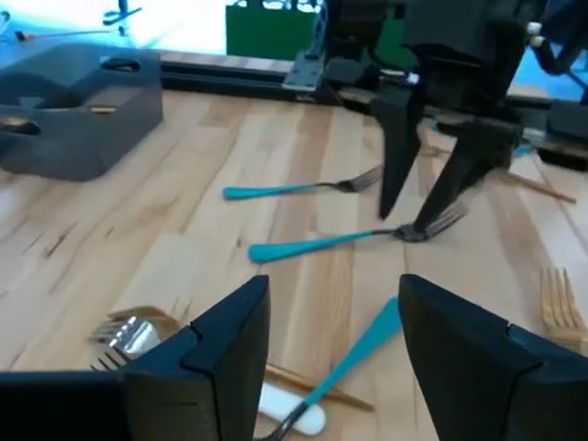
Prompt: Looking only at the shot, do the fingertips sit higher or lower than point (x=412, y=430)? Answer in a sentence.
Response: In the shot, the fingertips appear higher than point (x=412, y=430).

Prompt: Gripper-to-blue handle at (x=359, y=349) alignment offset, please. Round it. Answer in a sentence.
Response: In the plane perpendicular to the gripper's axis, the tool must move to align with the blue handle at (x=359, y=349) by 3 centimeters to the right and 12 centimeters down.

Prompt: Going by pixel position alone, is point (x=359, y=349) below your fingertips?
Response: Yes.

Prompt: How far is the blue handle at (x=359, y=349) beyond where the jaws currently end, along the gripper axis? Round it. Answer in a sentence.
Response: The gripper's remaining advance to be level with the blue handle at (x=359, y=349) is 13 centimeters.

